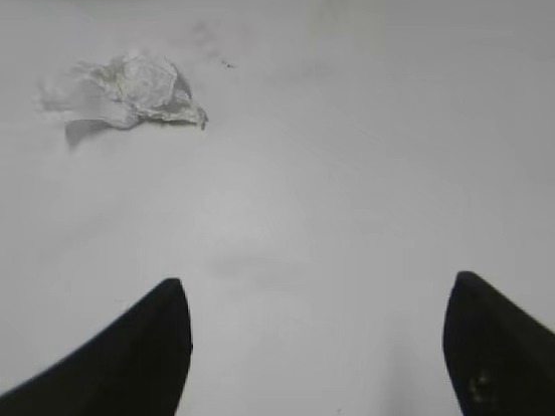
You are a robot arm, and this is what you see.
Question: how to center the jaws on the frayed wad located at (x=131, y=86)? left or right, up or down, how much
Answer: 0.130 meters to the left, then 0.009 meters up

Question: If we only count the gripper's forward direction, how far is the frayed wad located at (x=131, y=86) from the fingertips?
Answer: 0.267 meters

